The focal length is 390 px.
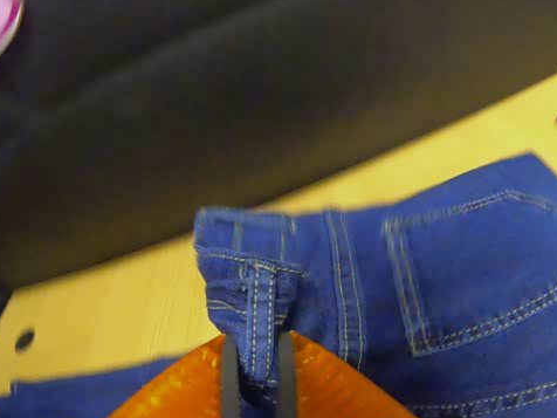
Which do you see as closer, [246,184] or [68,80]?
[68,80]

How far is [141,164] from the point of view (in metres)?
0.317

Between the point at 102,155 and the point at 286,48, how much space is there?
187 millimetres

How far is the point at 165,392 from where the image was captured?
3.80 inches

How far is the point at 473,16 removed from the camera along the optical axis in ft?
0.832

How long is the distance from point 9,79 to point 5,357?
0.519 m

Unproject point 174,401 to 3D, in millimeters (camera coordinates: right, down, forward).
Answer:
(-28, 64, 93)

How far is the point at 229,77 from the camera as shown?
264 millimetres

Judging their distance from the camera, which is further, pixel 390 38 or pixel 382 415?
pixel 390 38

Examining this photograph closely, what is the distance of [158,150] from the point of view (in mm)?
308

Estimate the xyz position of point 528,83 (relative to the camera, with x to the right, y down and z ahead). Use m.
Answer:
(0.290, -0.149, 0.337)

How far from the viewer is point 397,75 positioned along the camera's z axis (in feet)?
0.958

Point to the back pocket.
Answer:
[489, 269]

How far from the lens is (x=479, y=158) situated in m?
0.331

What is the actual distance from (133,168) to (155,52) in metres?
0.128

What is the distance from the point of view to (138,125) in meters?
0.283

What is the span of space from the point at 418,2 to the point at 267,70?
13.8 cm

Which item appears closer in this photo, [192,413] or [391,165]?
[192,413]
